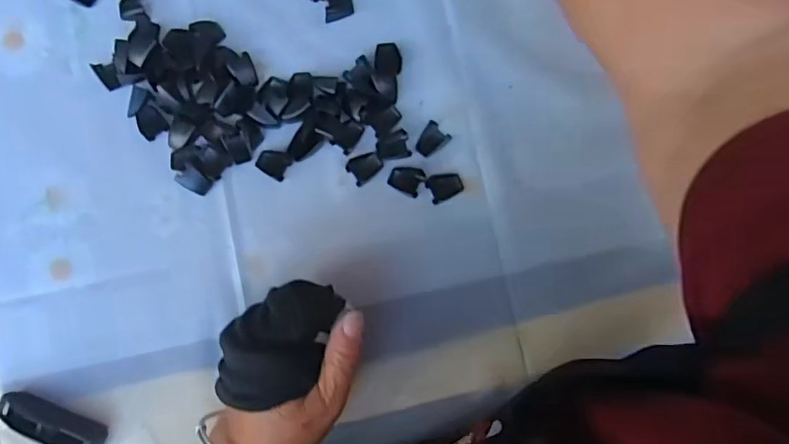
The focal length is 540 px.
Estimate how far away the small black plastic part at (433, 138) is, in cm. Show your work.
Edge pixels: (439, 125), (415, 151)
Physical span ≈ 2.4 cm
Span in the image = sqrt((439 - 415)^2 + (151 - 125)^2) = 35 px
Distance from the camera = focal length * physical span / span in the image = 540 * 2.4 / 35 = 37.0 cm
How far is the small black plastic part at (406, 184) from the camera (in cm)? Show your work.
Edge pixels: (391, 170), (422, 184)
Physical span ≈ 2.3 cm
Span in the image = sqrt((422 - 391)^2 + (184 - 170)^2) = 34 px
Distance from the camera = focal length * physical span / span in the image = 540 * 2.3 / 34 = 36.5 cm
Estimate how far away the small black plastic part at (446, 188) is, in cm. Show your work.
Edge pixels: (430, 192), (461, 177)
Physical span ≈ 2.3 cm
Span in the image = sqrt((461 - 430)^2 + (192 - 177)^2) = 34 px
Distance from the camera = focal length * physical span / span in the image = 540 * 2.3 / 34 = 36.5 cm
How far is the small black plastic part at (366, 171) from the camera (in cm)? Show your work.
Edge pixels: (348, 172), (376, 153)
Physical span ≈ 2.4 cm
Span in the image = sqrt((376 - 348)^2 + (172 - 153)^2) = 34 px
Distance from the camera = focal length * physical span / span in the image = 540 * 2.4 / 34 = 38.1 cm
